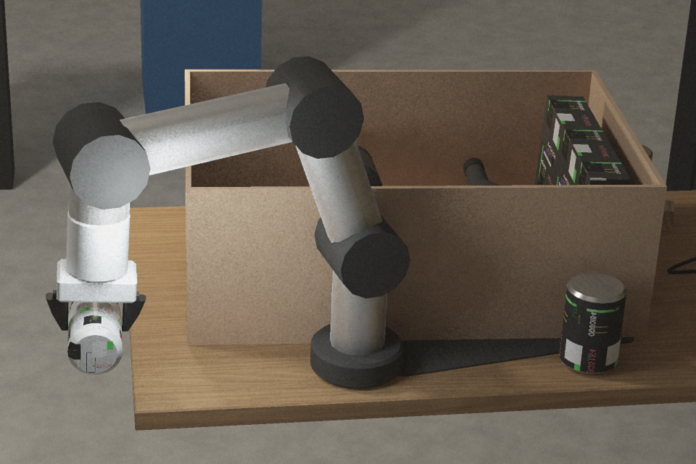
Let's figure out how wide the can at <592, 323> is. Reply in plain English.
Looks like 0.07 m.
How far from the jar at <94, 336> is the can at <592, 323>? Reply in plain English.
roughly 0.61 m
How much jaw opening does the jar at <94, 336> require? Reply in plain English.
Close to 0.06 m.
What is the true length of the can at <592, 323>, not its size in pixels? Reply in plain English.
Roughly 0.13 m.
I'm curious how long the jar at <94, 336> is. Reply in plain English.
It's 0.08 m long.
